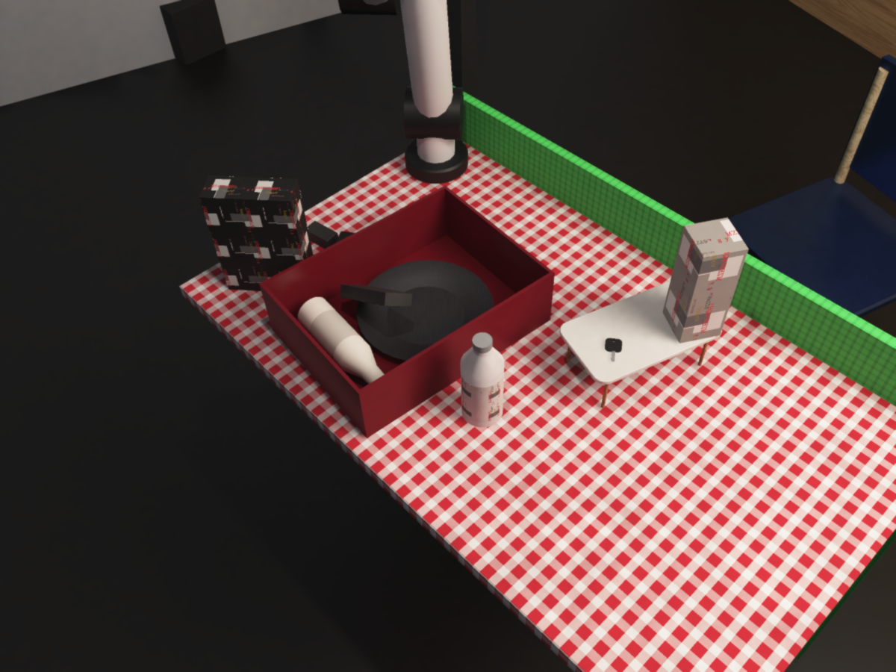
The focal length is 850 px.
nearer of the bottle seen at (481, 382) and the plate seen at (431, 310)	the bottle
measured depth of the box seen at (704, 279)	125 cm
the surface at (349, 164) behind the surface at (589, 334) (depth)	191 cm
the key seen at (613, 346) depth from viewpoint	135 cm
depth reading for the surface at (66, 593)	217 cm
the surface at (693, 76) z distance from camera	361 cm
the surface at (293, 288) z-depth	148 cm
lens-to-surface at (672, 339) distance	137 cm
